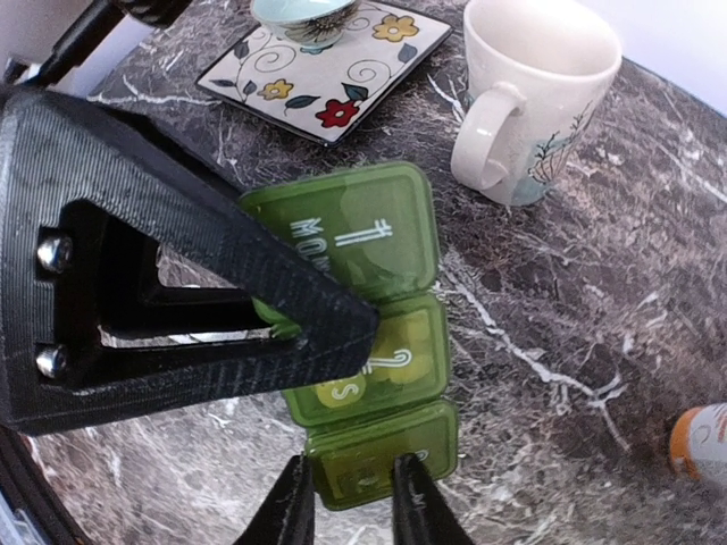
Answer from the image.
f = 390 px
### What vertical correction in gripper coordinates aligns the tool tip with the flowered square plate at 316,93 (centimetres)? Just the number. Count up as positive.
9

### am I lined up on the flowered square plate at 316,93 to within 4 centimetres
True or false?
false

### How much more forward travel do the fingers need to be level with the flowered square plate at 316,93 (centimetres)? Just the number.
32

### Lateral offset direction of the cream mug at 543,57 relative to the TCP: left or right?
right

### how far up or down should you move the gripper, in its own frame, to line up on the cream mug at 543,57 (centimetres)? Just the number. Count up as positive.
13

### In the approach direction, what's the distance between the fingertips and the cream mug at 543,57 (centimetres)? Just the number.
19

